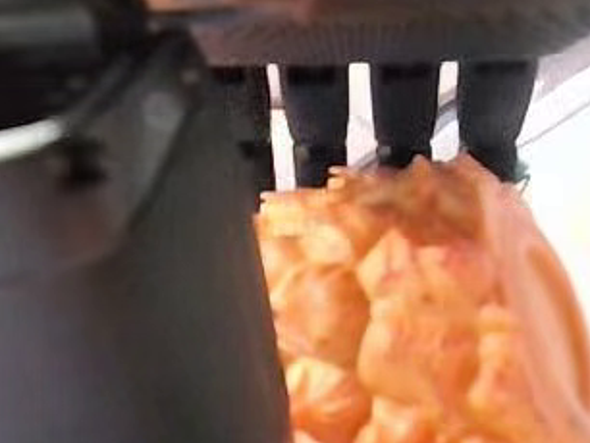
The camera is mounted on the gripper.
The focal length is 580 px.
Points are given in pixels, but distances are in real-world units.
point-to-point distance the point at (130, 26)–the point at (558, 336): 9.0 cm
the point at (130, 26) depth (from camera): 5.2 cm
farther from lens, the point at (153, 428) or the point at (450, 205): the point at (450, 205)
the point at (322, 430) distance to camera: 9.4 cm
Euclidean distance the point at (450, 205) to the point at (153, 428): 7.1 cm
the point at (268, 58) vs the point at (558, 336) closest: the point at (268, 58)
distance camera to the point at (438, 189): 10.9 cm
